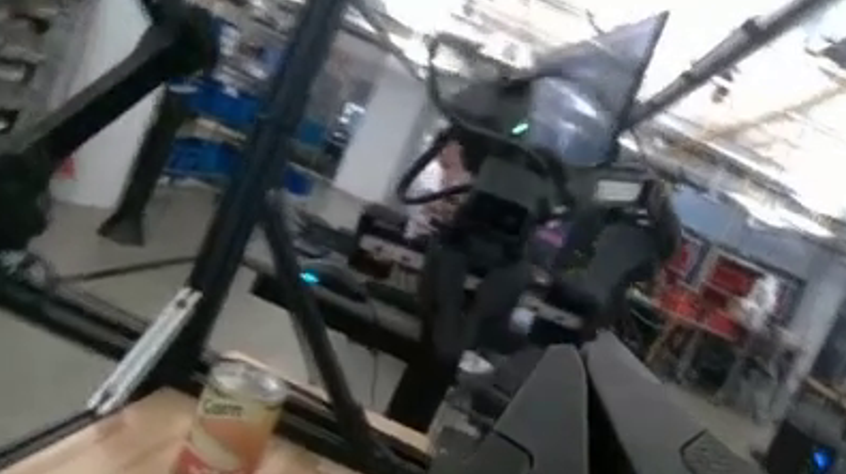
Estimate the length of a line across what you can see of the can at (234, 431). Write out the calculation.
Physical span ≈ 6.4 cm
Edge pixels: (194, 415), (265, 444)
Span in the image = √((265 − 194)² + (444 − 415)²) = 77 px
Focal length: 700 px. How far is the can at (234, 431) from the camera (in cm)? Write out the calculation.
Distance from the camera = focal length × physical span / span in the image = 700 × 6.4 / 77 = 58.2 cm
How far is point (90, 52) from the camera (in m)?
3.678
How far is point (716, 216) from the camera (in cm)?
504.0
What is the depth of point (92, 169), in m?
3.871
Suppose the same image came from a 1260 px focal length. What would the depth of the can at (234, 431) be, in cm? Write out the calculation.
Distance from the camera = focal length × physical span / span in the image = 1260 × 6.4 / 77 = 104.7 cm
